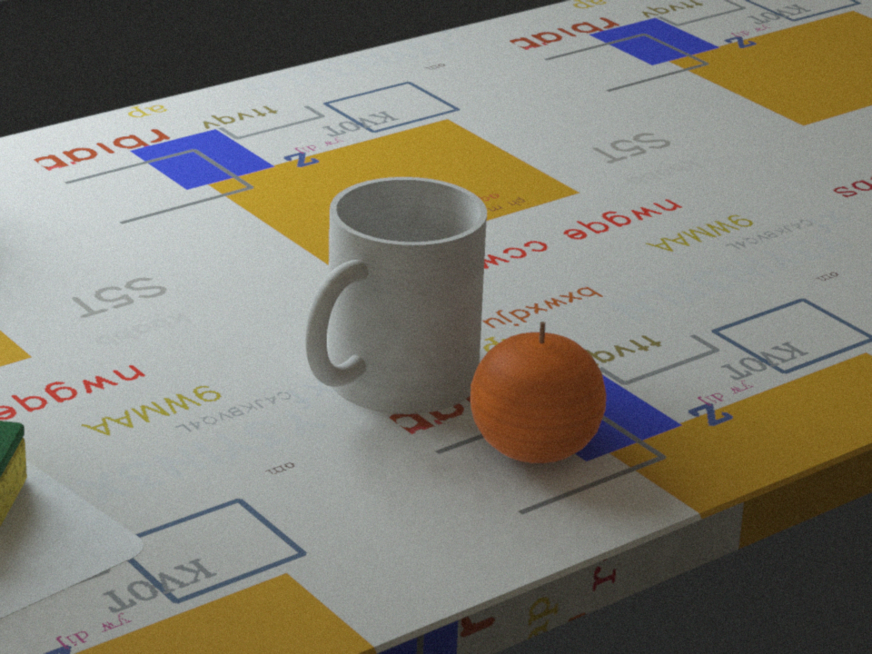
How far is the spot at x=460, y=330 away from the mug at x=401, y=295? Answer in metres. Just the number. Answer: 0.038
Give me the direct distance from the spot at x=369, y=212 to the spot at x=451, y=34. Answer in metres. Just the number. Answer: 0.439
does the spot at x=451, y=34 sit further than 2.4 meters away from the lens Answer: No
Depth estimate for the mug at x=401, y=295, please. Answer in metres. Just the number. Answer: 1.086
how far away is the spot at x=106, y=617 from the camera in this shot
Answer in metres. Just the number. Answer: 0.964
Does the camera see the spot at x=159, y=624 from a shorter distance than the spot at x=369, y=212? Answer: Yes
